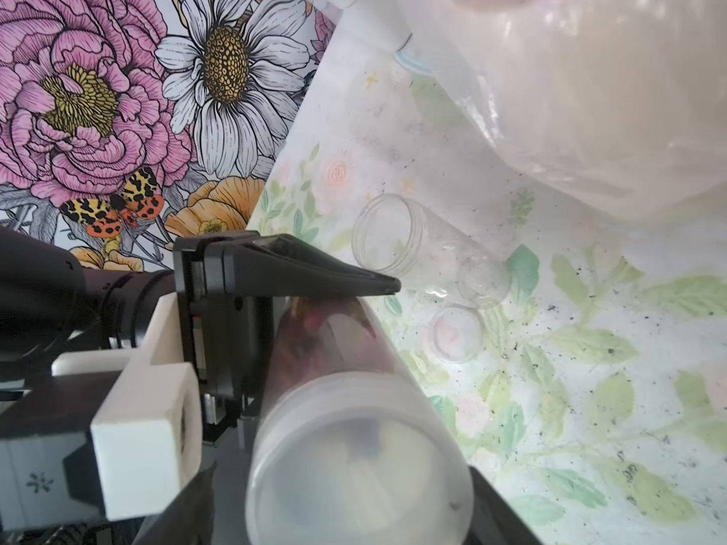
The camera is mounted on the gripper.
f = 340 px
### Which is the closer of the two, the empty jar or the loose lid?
the empty jar

